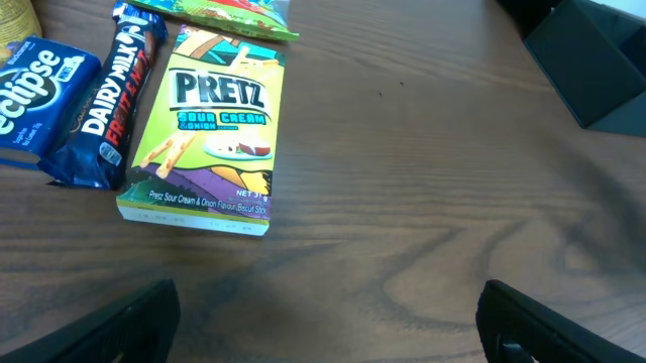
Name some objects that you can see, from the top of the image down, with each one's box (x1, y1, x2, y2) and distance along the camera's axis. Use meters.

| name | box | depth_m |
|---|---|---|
| black box | [525, 0, 646, 136] | 0.424 |
| blue Eclipse pack | [38, 1, 168, 190] | 0.168 |
| blue Eclipse pack | [0, 37, 101, 168] | 0.179 |

